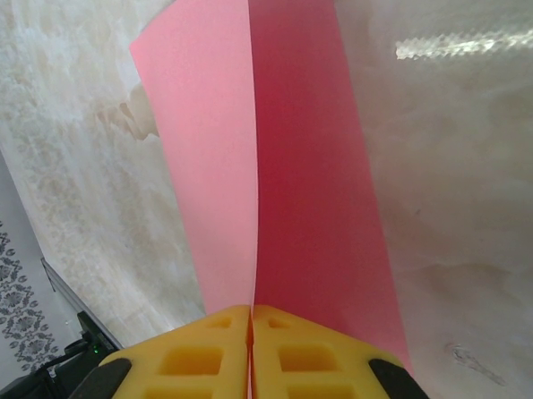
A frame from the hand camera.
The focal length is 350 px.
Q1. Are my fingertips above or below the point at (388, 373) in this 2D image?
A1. above

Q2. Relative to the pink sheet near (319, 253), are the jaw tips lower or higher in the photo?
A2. lower

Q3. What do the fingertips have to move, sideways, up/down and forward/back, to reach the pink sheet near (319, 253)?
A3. right: 22 mm, up: 3 mm, forward: 26 mm

